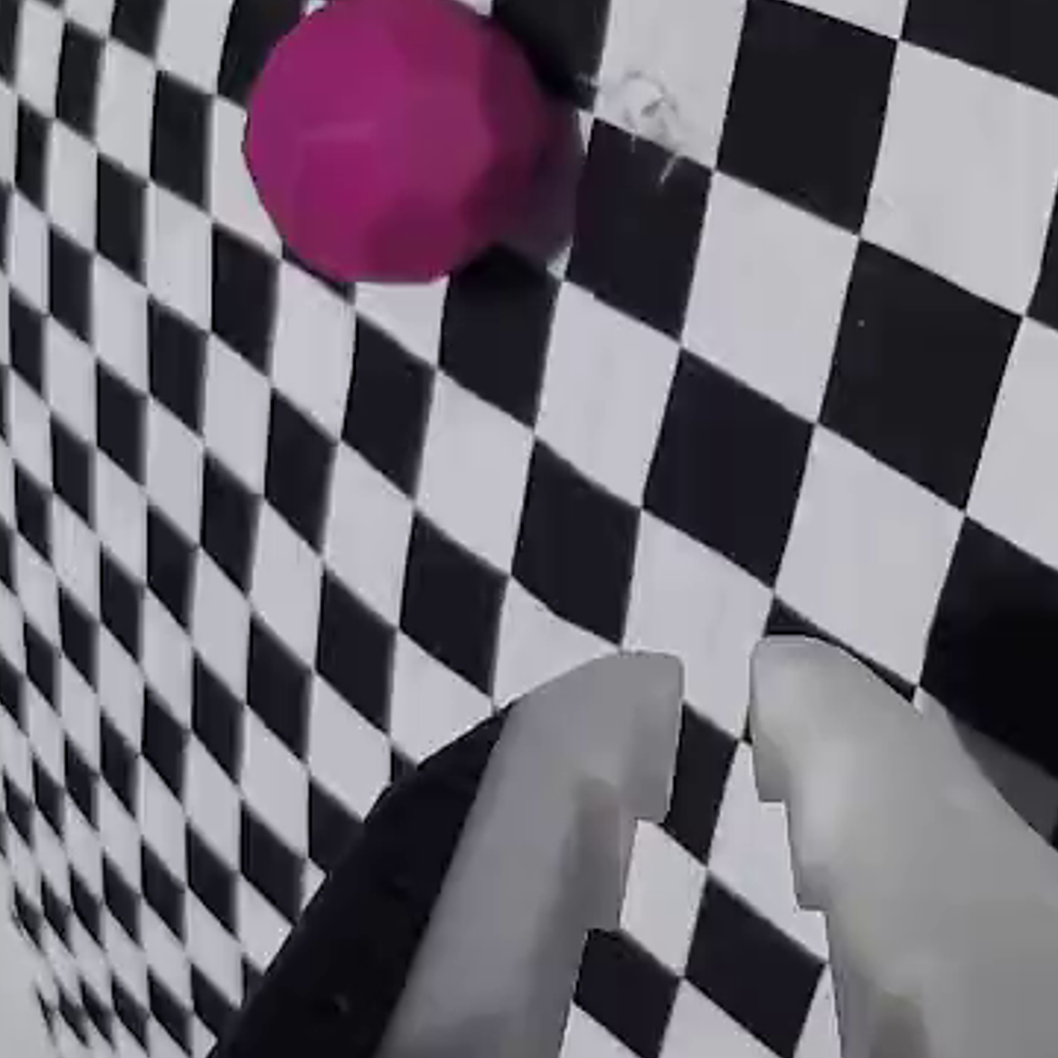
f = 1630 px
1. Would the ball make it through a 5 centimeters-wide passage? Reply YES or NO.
YES
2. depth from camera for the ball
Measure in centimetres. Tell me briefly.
The camera is 16.5 centimeters from the ball.
